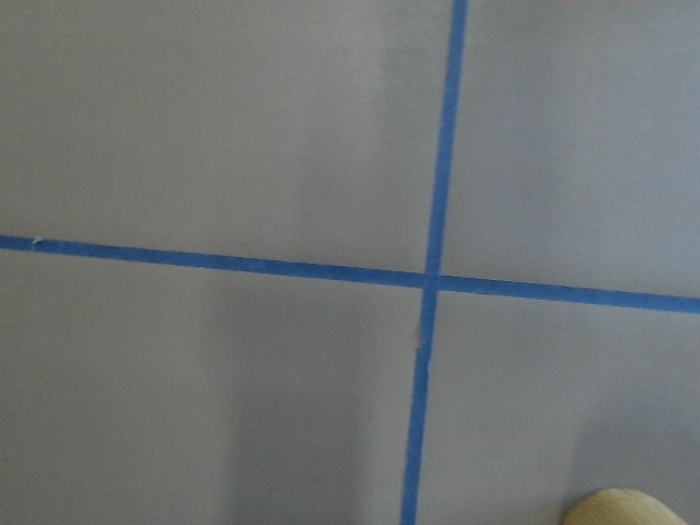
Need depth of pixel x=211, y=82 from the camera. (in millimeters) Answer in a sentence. From where the picture was taken, pixel x=211, y=82 is about 379 mm away.
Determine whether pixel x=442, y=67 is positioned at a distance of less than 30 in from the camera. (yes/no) Yes.
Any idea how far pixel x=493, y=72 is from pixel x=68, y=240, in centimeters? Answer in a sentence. A straight line from pixel x=493, y=72 to pixel x=68, y=240 would be 33.7 cm long.
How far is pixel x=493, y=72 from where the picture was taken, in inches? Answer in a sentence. Pixel x=493, y=72 has a depth from the camera of 14.3 in.
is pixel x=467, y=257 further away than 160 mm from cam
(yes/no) Yes.
